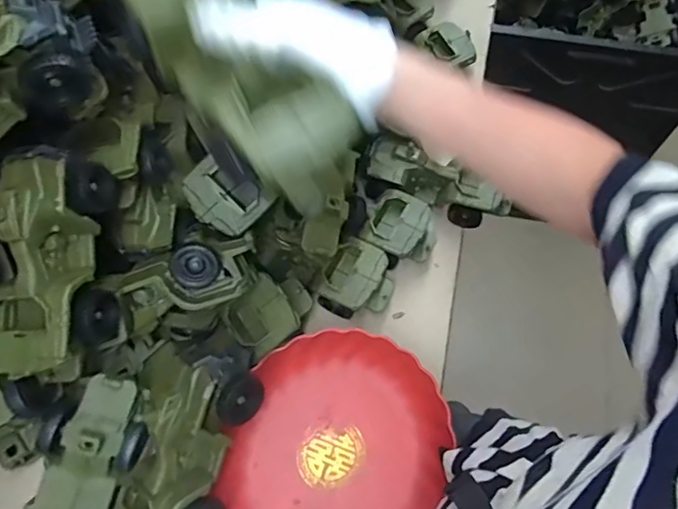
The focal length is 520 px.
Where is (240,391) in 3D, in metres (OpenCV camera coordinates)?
(-0.086, 0.122, 0.505)

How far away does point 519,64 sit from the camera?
34.37 inches

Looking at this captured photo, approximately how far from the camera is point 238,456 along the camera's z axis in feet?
1.87

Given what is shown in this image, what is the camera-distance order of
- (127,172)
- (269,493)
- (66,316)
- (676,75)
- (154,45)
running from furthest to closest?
(676,75)
(269,493)
(127,172)
(66,316)
(154,45)

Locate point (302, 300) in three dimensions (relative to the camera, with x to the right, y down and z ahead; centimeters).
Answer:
(-3.5, 4.7, 58.0)

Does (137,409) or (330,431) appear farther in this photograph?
(330,431)

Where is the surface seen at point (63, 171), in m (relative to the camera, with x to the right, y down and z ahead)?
(-0.221, -0.071, 0.455)

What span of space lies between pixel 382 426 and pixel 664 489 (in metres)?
0.39

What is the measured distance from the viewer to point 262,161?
12.38 inches

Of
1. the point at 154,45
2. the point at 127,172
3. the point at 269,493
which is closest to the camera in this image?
the point at 154,45

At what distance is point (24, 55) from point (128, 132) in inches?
5.29

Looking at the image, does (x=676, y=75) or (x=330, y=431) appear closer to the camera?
(x=330, y=431)

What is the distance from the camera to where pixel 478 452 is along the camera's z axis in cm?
46.8

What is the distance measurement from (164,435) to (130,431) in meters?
0.05

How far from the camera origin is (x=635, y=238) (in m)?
0.31

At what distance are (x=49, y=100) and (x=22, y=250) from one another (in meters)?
0.13

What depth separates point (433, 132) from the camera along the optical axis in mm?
353

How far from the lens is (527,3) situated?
44.02 inches

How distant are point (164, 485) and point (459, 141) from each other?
15.15 inches

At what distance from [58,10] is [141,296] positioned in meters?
0.26

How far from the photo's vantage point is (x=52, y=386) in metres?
0.51

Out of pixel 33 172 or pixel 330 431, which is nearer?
pixel 33 172

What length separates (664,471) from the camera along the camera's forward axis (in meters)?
0.21
